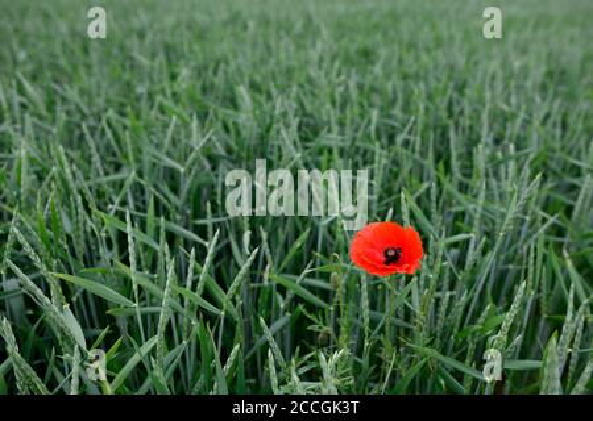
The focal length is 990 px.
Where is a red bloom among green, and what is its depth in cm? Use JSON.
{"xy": [386, 249], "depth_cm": 99.7}
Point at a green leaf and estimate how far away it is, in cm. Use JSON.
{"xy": [96, 290], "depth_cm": 104.0}
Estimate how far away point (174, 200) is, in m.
1.37
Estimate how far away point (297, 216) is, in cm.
133.0
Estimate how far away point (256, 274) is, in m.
1.33
